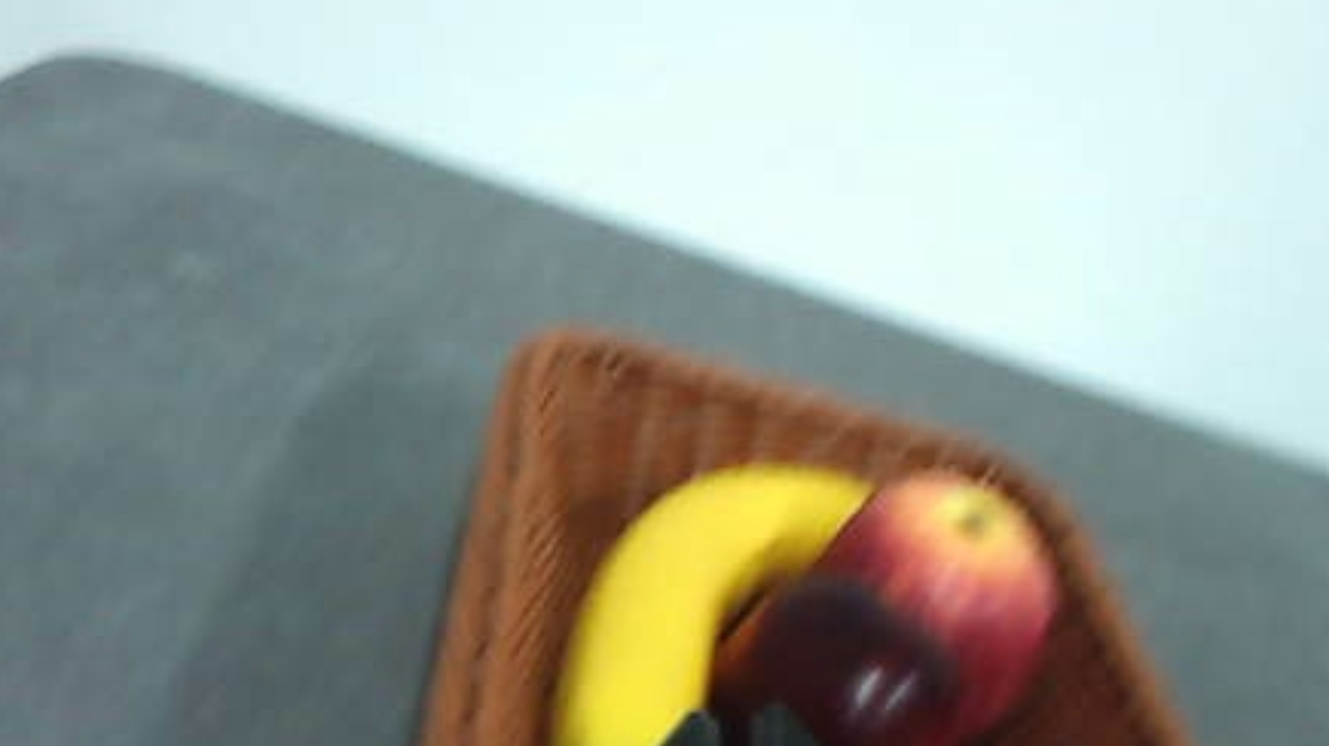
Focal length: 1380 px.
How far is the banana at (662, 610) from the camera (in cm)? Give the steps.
Real size ≈ 4.0 cm
Opposite edges: (602, 562), (712, 650)
Size in the image = √((712 − 602)² + (650 − 562)²) = 141 px
Distance from the camera = focal length × real size ÷ size in the image = 1380 × 4.0 ÷ 141 = 39.1 cm
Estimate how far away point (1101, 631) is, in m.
0.411
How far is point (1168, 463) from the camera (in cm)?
75.5
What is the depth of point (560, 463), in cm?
43.9
